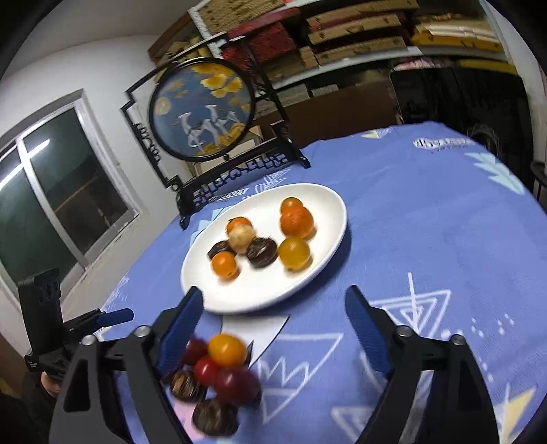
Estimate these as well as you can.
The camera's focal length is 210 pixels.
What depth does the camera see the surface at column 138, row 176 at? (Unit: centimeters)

About 122.6 centimeters

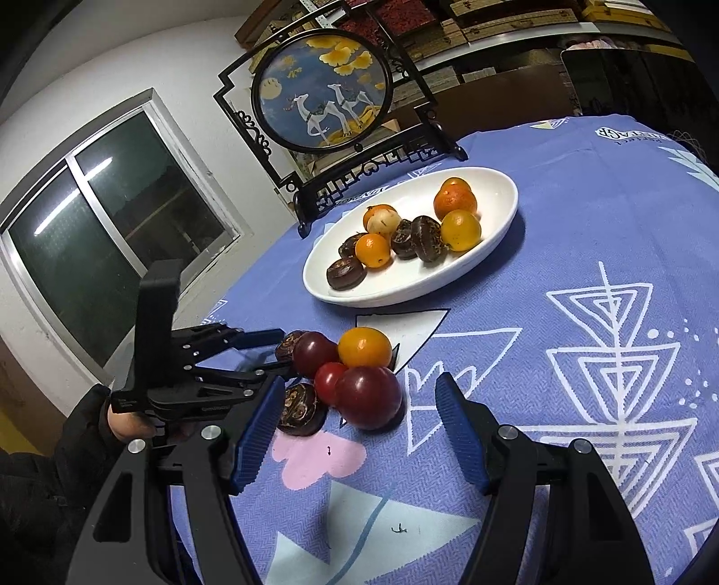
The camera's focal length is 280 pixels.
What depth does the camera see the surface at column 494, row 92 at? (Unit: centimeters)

About 79.2 centimeters

